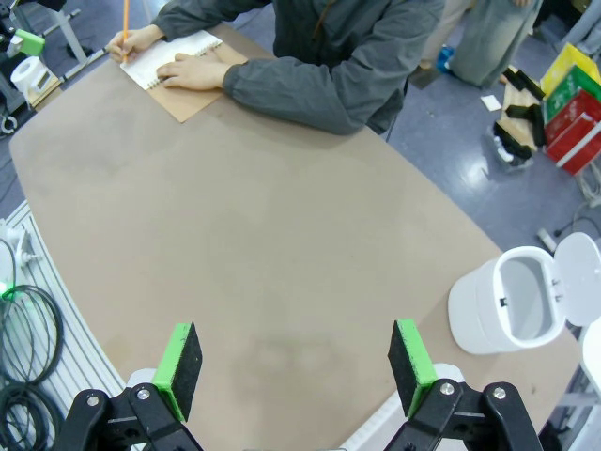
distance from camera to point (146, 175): 55 cm.
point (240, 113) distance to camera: 61 cm.
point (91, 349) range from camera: 57 cm.
